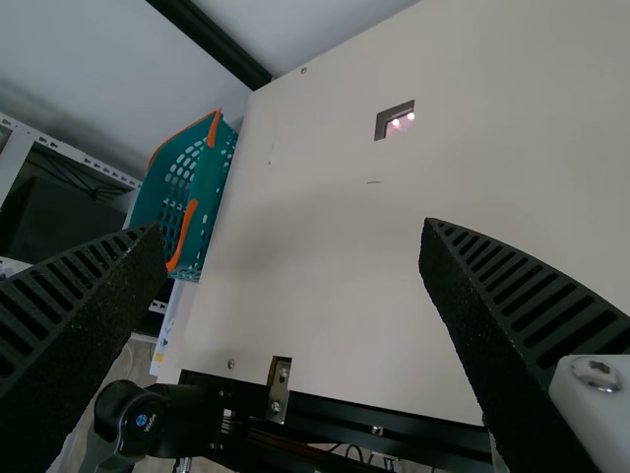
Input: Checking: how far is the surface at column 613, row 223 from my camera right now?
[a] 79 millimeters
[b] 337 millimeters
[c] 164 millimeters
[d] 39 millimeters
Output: b
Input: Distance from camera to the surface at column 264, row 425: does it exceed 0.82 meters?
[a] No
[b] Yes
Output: a
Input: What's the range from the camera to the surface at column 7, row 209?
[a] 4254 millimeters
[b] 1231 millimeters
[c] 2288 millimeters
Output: b
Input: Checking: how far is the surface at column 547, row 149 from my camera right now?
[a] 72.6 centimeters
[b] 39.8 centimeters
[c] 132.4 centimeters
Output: b
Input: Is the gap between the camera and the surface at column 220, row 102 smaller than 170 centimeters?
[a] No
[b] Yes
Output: b
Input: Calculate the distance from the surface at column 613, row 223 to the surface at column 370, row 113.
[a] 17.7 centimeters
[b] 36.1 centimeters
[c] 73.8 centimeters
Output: b
